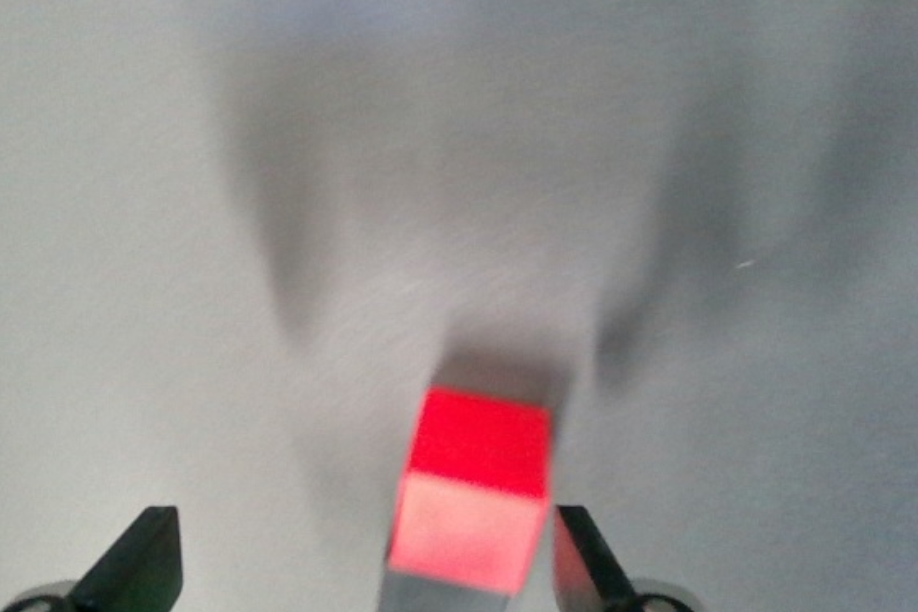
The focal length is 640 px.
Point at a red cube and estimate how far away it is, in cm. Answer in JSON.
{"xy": [474, 487], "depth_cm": 14.7}
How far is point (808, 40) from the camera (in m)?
0.126
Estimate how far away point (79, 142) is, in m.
0.169
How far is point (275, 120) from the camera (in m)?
0.156
